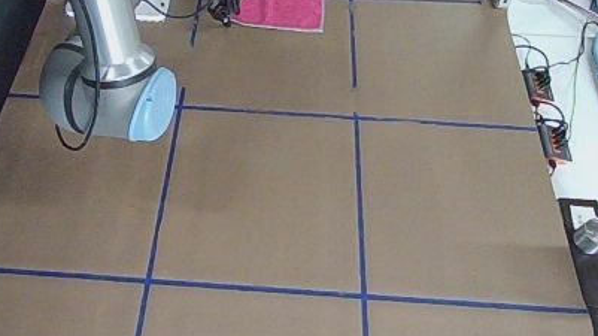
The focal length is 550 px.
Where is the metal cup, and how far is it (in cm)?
(592, 236), 108.5 cm
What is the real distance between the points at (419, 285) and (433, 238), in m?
0.10
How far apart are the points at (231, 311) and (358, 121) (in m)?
0.50
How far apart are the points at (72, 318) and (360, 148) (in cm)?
66.3
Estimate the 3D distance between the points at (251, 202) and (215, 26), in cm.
50.4
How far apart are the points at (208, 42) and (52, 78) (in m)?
0.55
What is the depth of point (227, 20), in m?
1.34
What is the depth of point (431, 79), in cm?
130.5
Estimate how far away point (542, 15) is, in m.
1.57
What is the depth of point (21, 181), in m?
1.15
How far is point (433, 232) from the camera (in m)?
1.08
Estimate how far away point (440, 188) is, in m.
1.14
